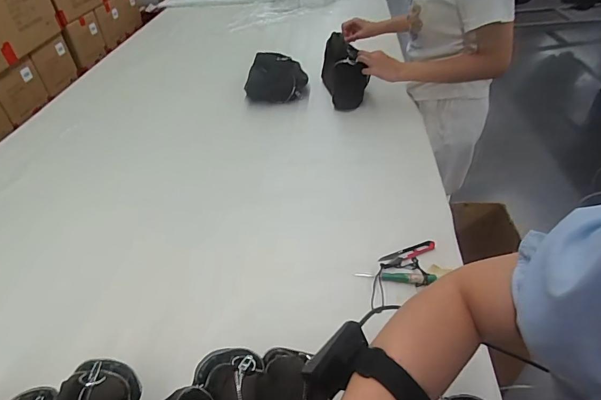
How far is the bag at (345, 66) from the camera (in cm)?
119.1
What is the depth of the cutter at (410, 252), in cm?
69.7
